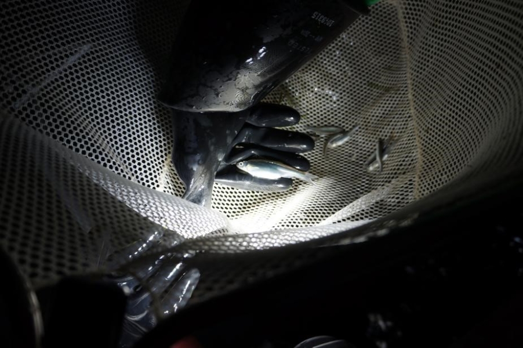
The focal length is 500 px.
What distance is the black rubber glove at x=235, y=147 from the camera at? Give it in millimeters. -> The depth is 567 millimeters.
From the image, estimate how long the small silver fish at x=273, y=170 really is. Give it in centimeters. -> I'd put the small silver fish at x=273, y=170 at 9.5 centimeters.
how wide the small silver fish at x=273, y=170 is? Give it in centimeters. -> Maybe 1.9 centimeters.
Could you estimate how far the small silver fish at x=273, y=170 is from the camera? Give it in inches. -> I'd say 22.3 inches.
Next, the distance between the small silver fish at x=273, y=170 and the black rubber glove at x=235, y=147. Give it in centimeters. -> 5.2 centimeters or so.
